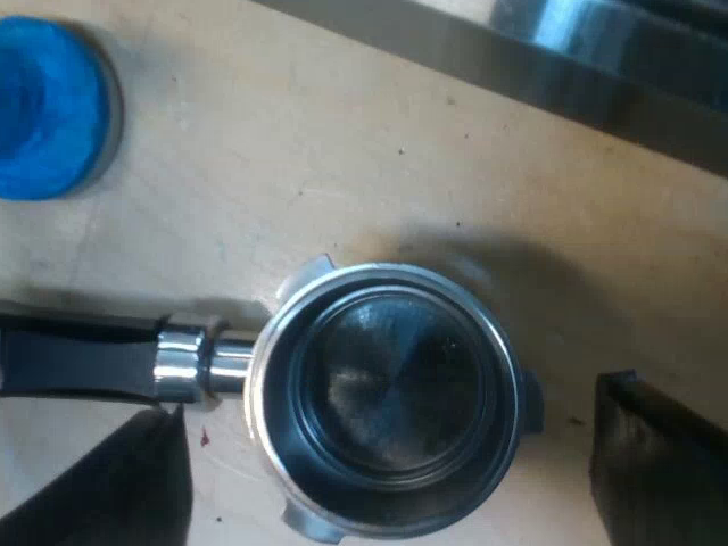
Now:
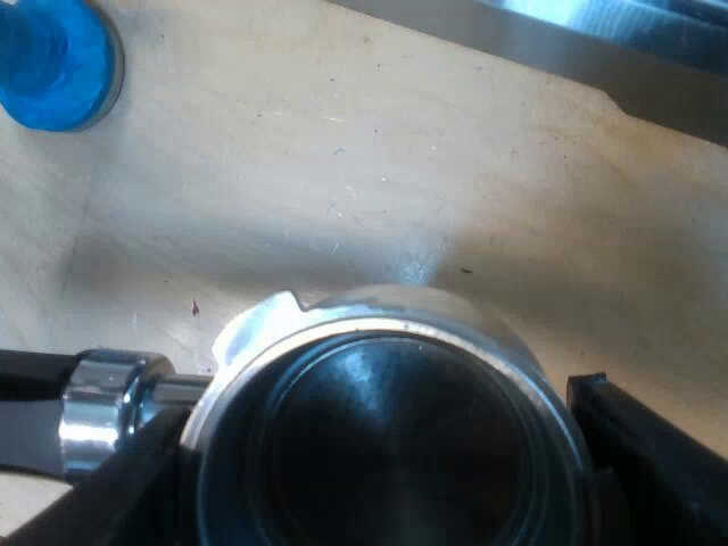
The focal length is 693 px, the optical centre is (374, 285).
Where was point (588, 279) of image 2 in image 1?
out of view
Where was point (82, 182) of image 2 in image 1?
[65, 263]
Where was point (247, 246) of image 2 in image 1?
hidden
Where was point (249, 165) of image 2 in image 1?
[284, 256]
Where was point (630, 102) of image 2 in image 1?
out of view
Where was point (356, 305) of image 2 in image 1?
moved
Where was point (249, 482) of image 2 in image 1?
on the gripper
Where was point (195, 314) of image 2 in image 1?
[206, 441]
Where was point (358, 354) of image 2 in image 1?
moved
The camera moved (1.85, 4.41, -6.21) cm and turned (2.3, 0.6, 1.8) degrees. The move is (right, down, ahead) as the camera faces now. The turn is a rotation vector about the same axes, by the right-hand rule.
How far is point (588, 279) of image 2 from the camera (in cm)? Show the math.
In image 1: out of view, so can't triangulate
Depth ≈ 23.3 cm
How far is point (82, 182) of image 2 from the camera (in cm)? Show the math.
In image 1: (65, 263)
Lens distortion: small
Corrected for the turn = (65, 263) rotated by (-2.3, -0.6, -1.8) degrees = (56, 301)
Parallax in y = 301 - 182 = 119 px
Pixels from centre = 301 - 285 = 16 px
Depth = (focal length · move down - pixels from centre · move ahead) / parallax = (693 · 4.41 - 16 · (-6.21)) / 119 = (3056.13 - (-99.36)) / 119 = 3155.49 / 119 = 26.5 cm
